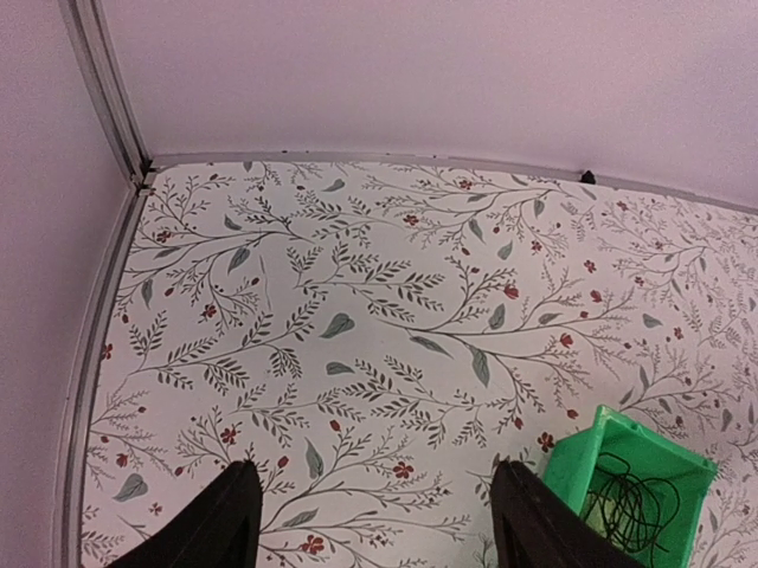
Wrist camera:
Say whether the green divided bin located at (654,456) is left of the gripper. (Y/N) N
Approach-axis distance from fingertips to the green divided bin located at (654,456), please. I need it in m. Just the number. 0.100
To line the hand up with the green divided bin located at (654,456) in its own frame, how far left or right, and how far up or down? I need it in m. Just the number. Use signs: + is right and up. (0.219, -0.145)
